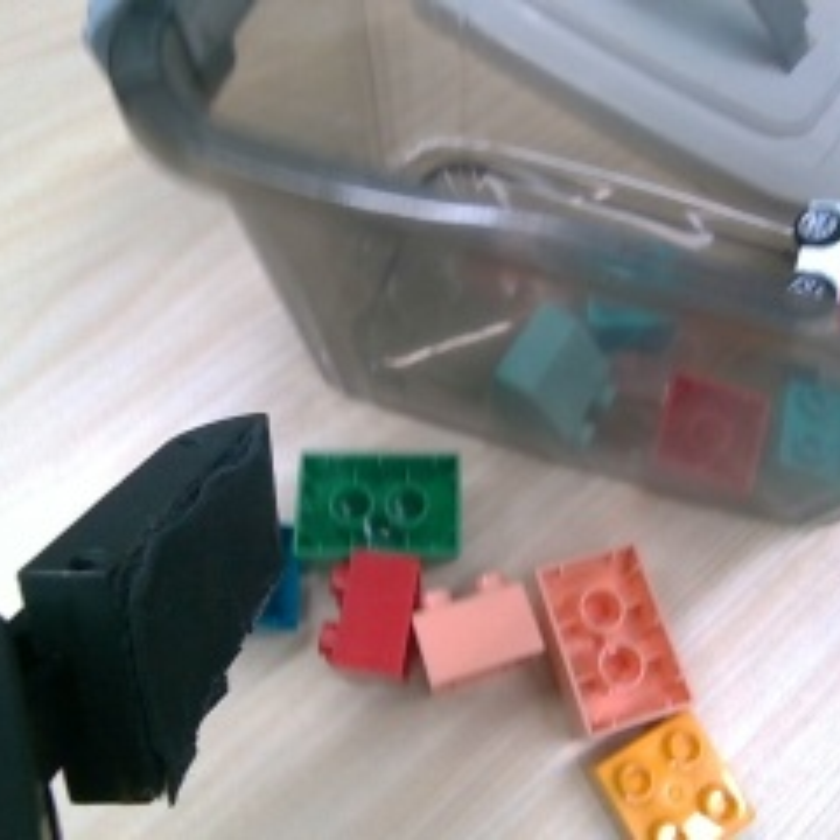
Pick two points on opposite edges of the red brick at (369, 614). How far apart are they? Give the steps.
True size ≈ 3.1 cm
Opposite edges: (361, 672), (379, 554)
Size in pixels = √((379 − 361)² + (672 − 554)²) = 119 px
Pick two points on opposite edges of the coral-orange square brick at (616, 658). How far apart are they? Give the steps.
True size ≈ 4.7 cm
Opposite edges: (586, 558), (636, 722)
Size in pixels = √((636 − 586)² + (722 − 558)²) = 171 px
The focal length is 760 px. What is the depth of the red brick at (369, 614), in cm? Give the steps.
Depth = focal length × true size ÷ size in pixels = 760 × 3.1 ÷ 119 = 19.8 cm
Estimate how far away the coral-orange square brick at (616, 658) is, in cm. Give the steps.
Depth = focal length × true size ÷ size in pixels = 760 × 4.7 ÷ 171 = 20.9 cm
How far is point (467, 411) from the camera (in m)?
0.246
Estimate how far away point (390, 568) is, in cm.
21.0
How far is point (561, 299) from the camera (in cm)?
16.0
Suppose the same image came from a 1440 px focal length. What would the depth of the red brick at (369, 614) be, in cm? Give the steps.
Depth = focal length × true size ÷ size in pixels = 1440 × 3.1 ÷ 119 = 37.5 cm
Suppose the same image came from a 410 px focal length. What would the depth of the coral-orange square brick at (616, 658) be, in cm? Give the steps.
Depth = focal length × true size ÷ size in pixels = 410 × 4.7 ÷ 171 = 11.3 cm
